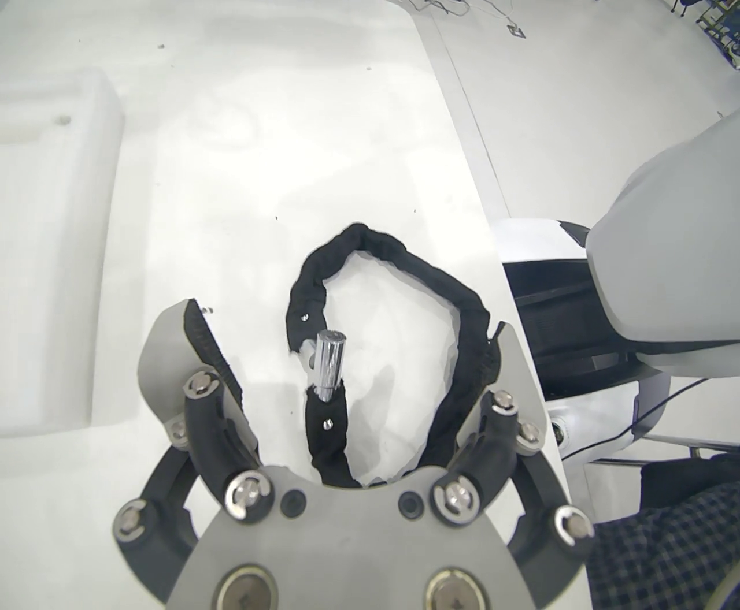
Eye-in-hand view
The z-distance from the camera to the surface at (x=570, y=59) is 1830 millimeters.
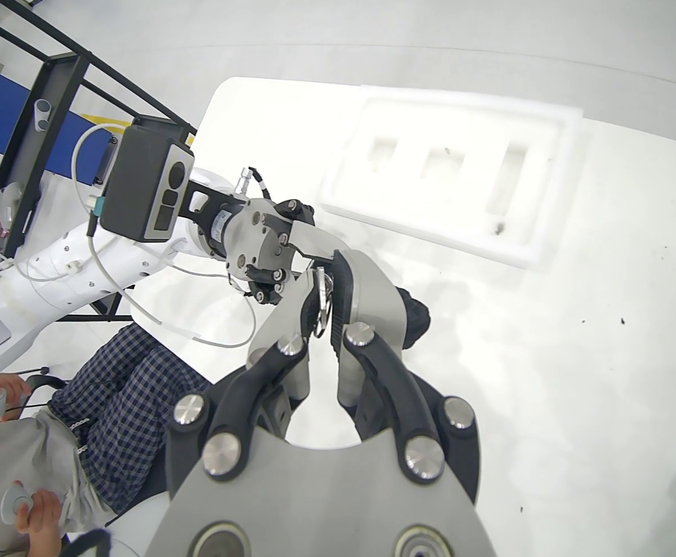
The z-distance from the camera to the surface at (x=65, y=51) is 2179 millimeters.
